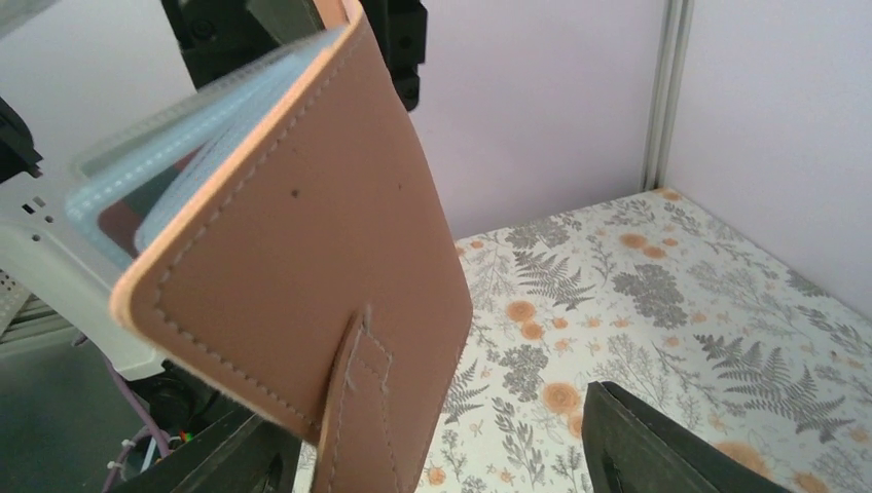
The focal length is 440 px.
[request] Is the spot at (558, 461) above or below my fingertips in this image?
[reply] Below.
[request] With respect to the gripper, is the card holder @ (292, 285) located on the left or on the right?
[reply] Left.
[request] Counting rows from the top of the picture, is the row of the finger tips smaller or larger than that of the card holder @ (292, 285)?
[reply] Larger.
